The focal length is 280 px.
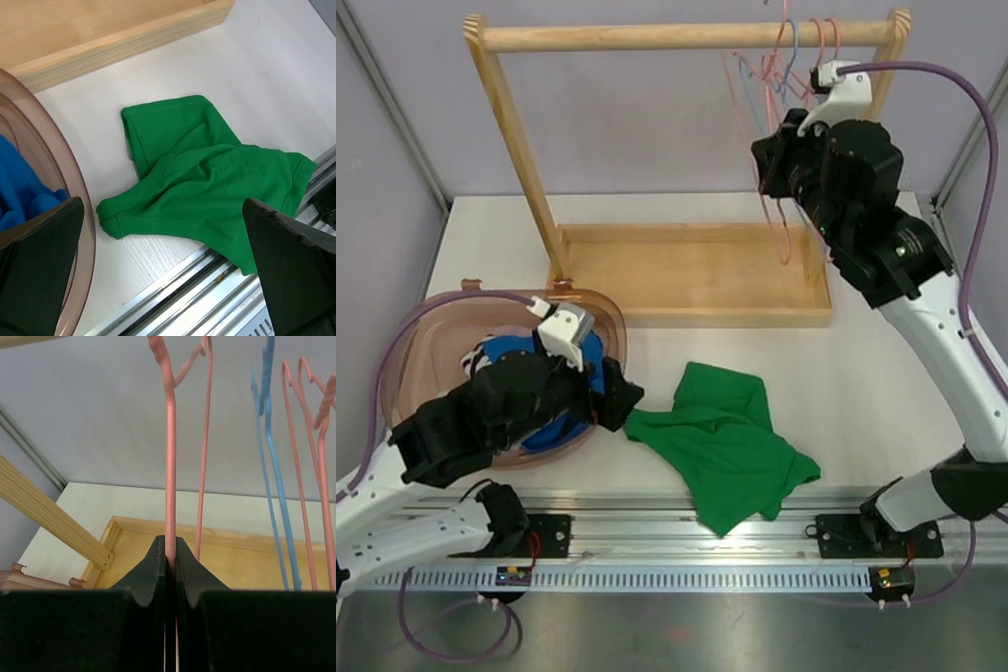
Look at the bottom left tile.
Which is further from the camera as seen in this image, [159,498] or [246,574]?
[159,498]

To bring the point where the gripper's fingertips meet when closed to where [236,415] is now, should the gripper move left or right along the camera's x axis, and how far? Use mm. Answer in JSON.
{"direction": "right", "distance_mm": 133}

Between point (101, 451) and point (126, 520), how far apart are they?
0.675 feet

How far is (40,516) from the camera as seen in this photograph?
0.489 metres

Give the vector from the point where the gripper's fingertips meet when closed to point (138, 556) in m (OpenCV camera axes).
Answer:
(-0.077, 0.114, 0.550)

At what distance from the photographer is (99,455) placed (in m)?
0.782

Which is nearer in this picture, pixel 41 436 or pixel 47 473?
pixel 41 436

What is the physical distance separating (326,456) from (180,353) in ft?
1.144

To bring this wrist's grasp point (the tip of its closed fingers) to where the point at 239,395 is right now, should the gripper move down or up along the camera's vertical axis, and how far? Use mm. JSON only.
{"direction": "up", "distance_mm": 217}

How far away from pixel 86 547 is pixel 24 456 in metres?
0.417

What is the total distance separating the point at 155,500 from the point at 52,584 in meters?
0.353

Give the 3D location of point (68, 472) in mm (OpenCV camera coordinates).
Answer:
(-330, -104, 919)

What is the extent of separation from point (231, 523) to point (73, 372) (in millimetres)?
494

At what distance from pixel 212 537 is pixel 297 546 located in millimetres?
183

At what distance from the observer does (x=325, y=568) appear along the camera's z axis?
554 mm

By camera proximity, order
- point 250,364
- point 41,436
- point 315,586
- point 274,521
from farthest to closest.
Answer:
point 41,436, point 274,521, point 315,586, point 250,364

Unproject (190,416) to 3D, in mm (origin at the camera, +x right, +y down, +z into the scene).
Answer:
(46, -181, 569)

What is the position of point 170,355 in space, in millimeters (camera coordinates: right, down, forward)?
(4, -256, 471)

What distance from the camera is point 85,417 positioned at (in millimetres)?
669

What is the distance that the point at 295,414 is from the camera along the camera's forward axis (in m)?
0.490

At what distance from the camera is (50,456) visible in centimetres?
86.9

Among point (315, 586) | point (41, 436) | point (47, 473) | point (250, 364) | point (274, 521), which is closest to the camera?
point (250, 364)

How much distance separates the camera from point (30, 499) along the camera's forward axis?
46.2 centimetres

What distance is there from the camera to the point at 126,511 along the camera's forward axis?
31.90 inches

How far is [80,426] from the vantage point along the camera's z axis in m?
0.702

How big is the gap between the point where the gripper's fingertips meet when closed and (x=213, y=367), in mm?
414

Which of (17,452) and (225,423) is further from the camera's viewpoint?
(17,452)
